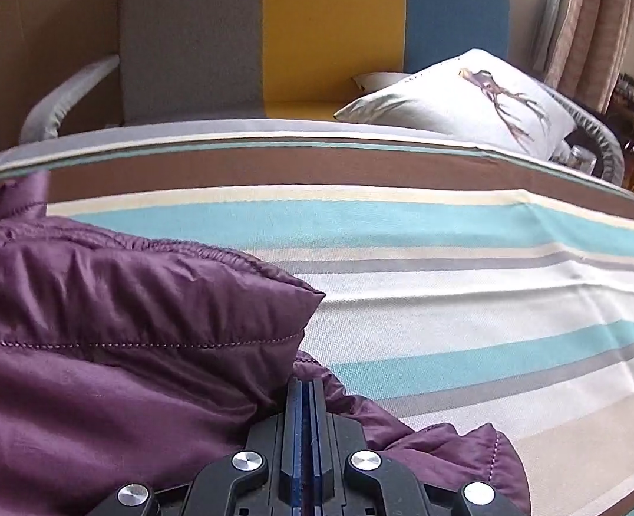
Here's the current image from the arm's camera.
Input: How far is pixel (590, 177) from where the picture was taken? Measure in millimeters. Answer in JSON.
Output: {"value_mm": 328}
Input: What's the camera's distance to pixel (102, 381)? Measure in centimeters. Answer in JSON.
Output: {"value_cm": 8.7}
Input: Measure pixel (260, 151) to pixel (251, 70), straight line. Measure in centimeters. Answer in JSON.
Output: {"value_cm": 70.7}
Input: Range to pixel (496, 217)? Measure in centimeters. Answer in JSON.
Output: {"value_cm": 22.0}
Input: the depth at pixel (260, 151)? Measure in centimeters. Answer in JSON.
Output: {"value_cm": 24.6}
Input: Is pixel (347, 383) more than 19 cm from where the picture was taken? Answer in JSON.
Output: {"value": false}
